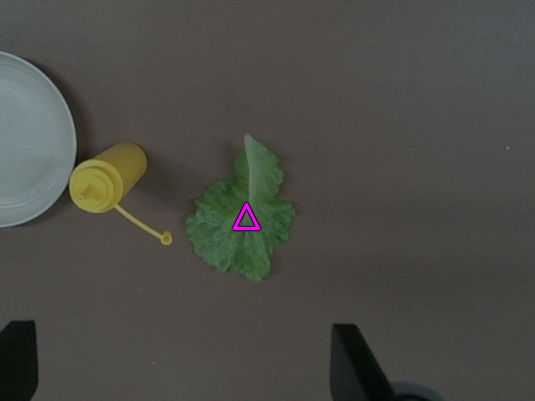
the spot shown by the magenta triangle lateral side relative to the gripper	right
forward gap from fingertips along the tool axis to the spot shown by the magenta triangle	39.0 cm
